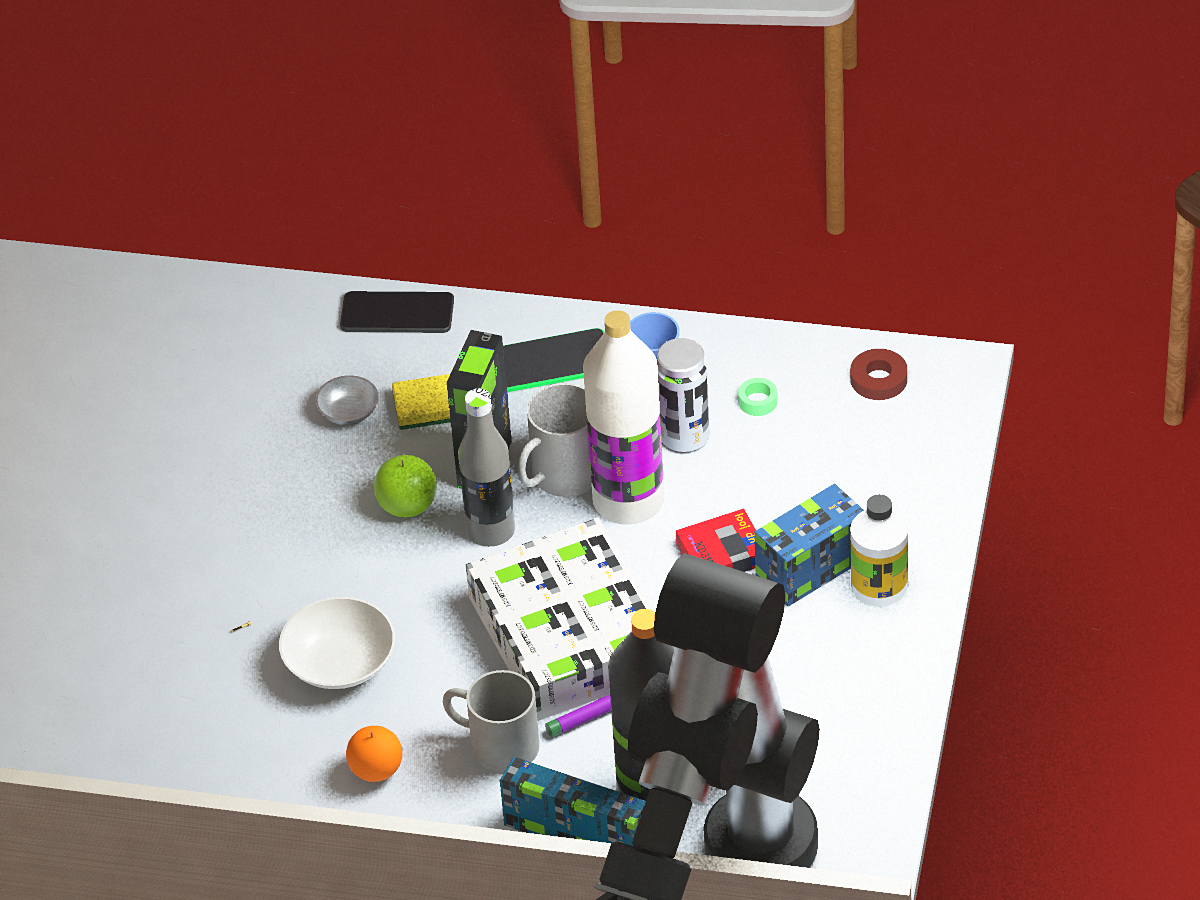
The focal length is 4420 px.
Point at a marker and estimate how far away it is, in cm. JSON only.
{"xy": [578, 716], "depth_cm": 515.2}
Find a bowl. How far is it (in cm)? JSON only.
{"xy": [337, 642], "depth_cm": 526.4}
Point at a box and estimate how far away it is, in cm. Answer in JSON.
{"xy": [807, 543], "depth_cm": 523.1}
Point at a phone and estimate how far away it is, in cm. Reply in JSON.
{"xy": [397, 312], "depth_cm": 563.1}
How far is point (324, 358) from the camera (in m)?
5.59
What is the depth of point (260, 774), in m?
5.14
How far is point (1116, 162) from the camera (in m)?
6.94
